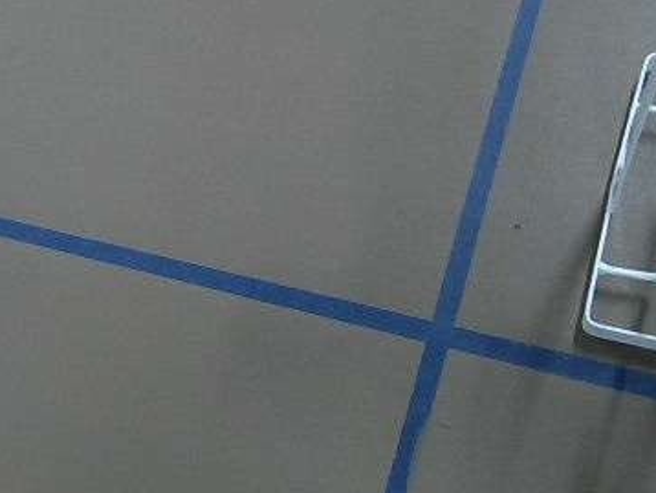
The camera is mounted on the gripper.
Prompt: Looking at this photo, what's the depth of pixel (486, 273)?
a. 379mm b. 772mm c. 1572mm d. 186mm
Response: a.

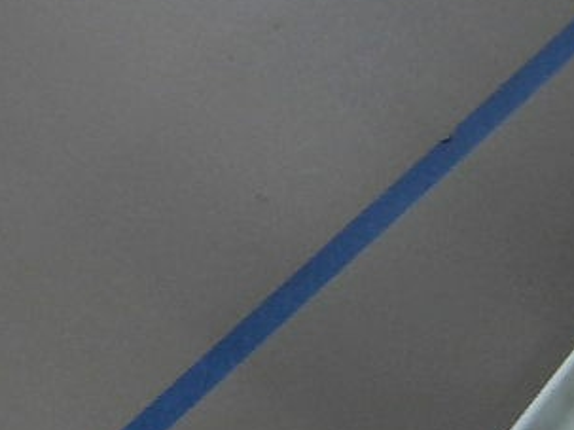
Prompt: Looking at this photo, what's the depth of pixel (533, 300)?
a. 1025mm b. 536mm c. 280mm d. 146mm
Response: c.

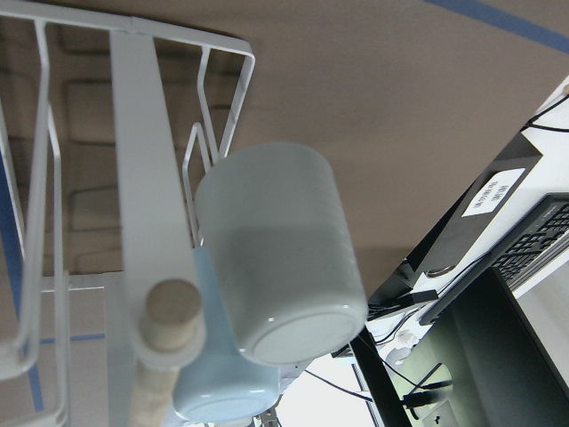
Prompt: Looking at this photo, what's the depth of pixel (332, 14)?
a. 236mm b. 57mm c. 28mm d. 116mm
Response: a.

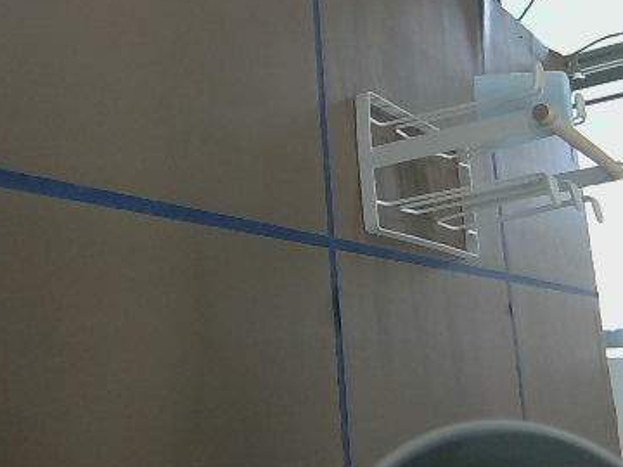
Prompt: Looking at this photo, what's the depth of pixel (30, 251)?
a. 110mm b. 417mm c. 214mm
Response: b.

